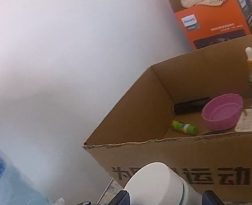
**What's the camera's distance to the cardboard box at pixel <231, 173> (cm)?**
Roughly 19.0 centimetres.

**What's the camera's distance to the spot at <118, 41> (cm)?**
Roughly 115.3 centimetres.

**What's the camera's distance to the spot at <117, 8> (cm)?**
Roughly 118.1 centimetres.

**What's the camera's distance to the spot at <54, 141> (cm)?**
Roughly 86.3 centimetres.

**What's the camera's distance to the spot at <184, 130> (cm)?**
Roughly 37.6 centimetres.

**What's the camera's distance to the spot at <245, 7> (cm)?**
Roughly 111.5 centimetres.

